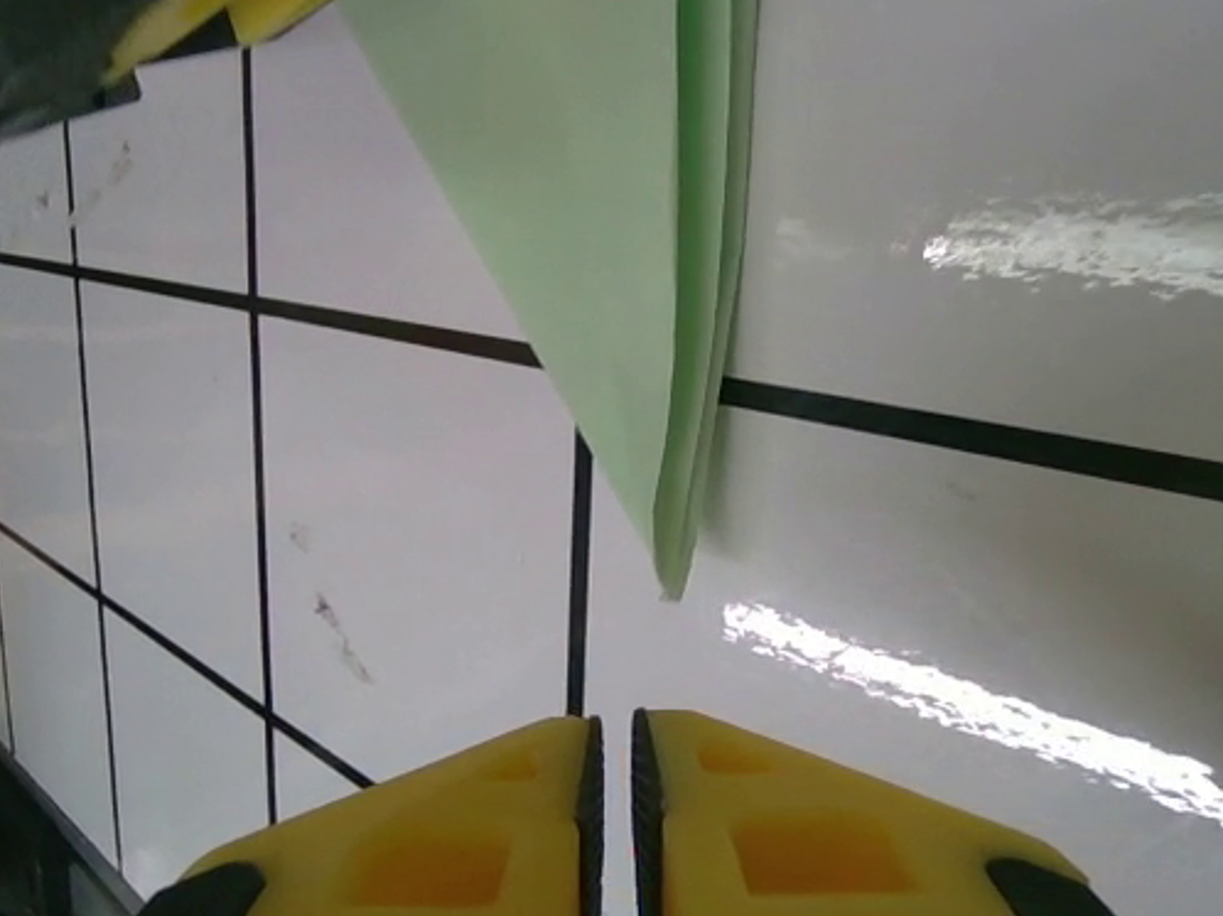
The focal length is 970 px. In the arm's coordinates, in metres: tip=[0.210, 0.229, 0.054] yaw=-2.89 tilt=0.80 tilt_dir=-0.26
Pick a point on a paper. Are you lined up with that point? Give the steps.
Paper: at (558, 40)
Going straight down, the gripper lands at: (850, 638)
Gap right in the image ≈ -0.046 m
Gap up in the image ≈ 0.084 m
Image right, in the arm's axes = (cos(yaw), sin(yaw)) = (cos(-2.89), sin(-2.89)) = (-0.969, -0.249)
Image up, in the arm's axes = (-sin(yaw), cos(yaw)) = (0.249, -0.969)
Move = gap right * image right + gap up * image up = -0.046 * (-0.969, -0.249) + 0.084 * (0.249, -0.969) = (0.065, -0.070) m
New position = tip + move = (0.210, 0.229) + (0.065, -0.070) = (0.275, 0.159) m
Length of the move = sqrt(0.065^2 + (-0.070)^2) = 0.096 m
Lined up (within 0.02 m)? 0.096 >= 0.02, so no
